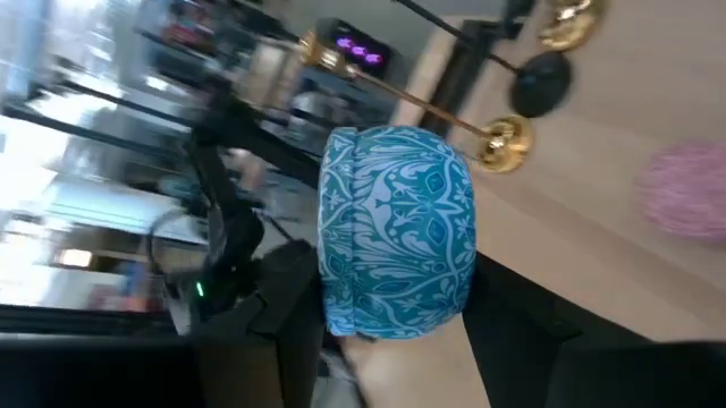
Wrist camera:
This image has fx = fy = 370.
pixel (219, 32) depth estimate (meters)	3.11
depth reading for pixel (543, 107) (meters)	0.36
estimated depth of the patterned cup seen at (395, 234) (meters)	0.09
